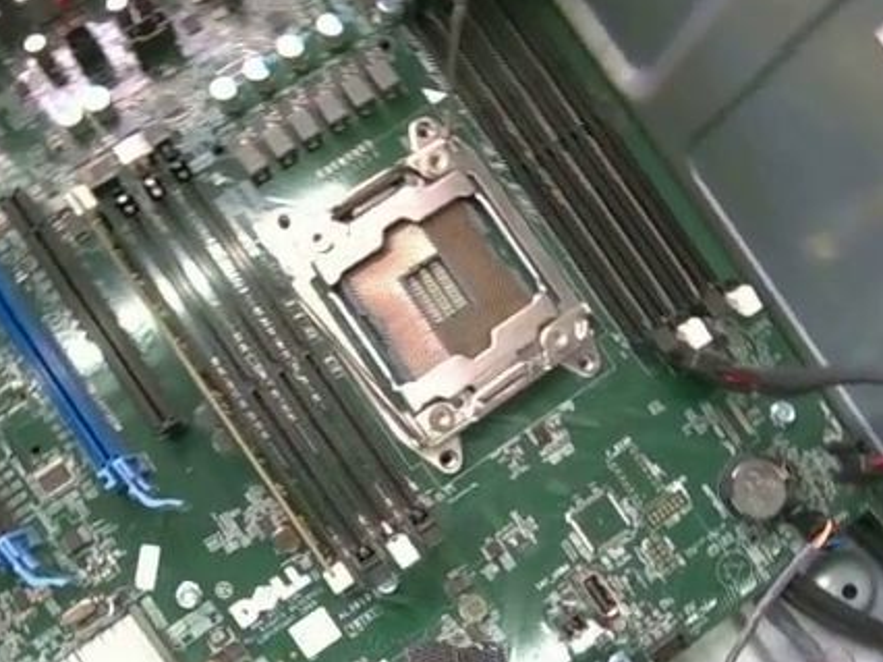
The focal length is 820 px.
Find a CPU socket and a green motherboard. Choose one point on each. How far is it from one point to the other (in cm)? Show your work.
CPU socket: pixel (430, 279), depth ≈ 26.9 cm
Green motherboard: pixel (291, 544), depth ≈ 26.0 cm
Offset in the image plane ≈ 9.7 cm
Depth offset = 26.9 − 26.0 = 0.9 cm
Distance = √(offset in the image plane² + depth offset²) = √(9.7² + 0.9²) = 9.7 cm
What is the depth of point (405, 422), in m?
0.262
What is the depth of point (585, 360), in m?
0.274
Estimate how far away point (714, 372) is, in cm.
25.4
